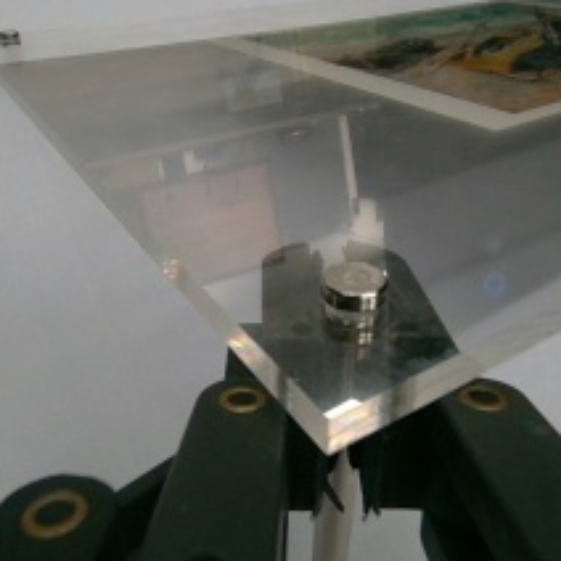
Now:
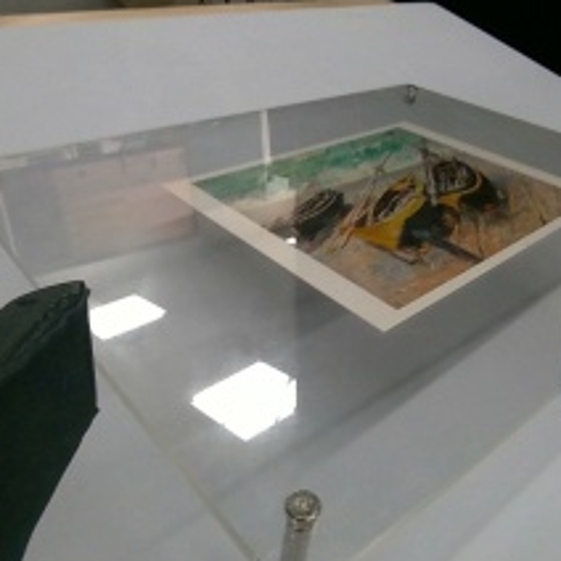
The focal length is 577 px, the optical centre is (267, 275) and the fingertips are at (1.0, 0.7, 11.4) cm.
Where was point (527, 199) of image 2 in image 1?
out of view
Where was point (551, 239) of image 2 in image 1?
out of view
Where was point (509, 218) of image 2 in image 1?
out of view
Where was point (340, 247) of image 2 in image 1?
[429, 72]
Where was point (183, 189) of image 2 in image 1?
[232, 42]
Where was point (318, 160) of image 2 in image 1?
[400, 22]
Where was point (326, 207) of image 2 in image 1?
[410, 49]
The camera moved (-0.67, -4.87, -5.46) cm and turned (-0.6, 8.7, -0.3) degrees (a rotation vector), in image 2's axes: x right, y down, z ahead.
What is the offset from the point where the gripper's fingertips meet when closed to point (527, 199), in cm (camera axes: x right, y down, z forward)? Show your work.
In image 1: out of view, so can't triangulate
Depth by eye: about 27.4 cm
Right of the camera = (x - centre x) * depth / focal length = (527 - 267) * 27.4 / 577 = 12.3 cm
Down from the camera = (y - centre y) * depth / focal length = (199 - 275) * 27.4 / 577 = -3.6 cm
Offset = (right, down, depth) - fingertips = (12.3, -3.6, 27.4) - (1.0, 0.7, 11.4) = (11.3, -4.3, 16.0) cm
Would the fingertips close on that exact spot? no
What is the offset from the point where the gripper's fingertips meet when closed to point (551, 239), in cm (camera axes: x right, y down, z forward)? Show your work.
In image 1: out of view, so can't triangulate
Depth by eye: about 24.5 cm
Right of the camera = (x - centre x) * depth / focal length = (551 - 267) * 24.5 / 577 = 12.1 cm
Down from the camera = (y - centre y) * depth / focal length = (239 - 275) * 24.5 / 577 = -1.5 cm
Offset = (right, down, depth) - fingertips = (12.1, -1.5, 24.5) - (1.0, 0.7, 11.4) = (11.1, -2.2, 13.1) cm
Would the fingertips close on that exact spot? no
